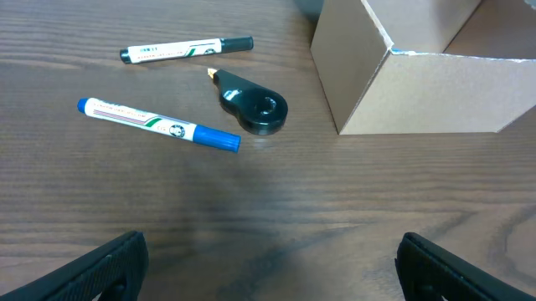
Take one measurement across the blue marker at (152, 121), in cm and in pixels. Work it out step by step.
Real size: about 13.9 cm
Opposite edges: (78, 103), (239, 144)
Size in pixels = sqrt((239 - 78)^2 + (144 - 103)^2) = 166 px
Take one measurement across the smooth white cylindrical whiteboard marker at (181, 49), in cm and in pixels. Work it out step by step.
Real size: about 14.0 cm
Opposite edges: (120, 56), (253, 43)
Size in pixels = sqrt((253 - 120)^2 + (56 - 43)^2) = 134 px
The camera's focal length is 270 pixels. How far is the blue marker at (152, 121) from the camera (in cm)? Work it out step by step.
Depth = focal length * real size / size in pixels = 270 * 13.9 / 166 = 22.6 cm
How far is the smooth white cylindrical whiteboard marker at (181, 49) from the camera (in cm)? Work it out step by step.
Depth = focal length * real size / size in pixels = 270 * 14.0 / 134 = 28.2 cm
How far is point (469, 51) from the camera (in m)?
0.323
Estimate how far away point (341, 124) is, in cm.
26.0
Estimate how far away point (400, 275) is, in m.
0.093
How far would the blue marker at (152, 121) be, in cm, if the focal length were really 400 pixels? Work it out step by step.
Depth = focal length * real size / size in pixels = 400 * 13.9 / 166 = 33.5 cm
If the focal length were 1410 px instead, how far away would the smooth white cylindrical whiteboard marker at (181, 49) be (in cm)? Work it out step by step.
Depth = focal length * real size / size in pixels = 1410 * 14.0 / 134 = 147.3 cm
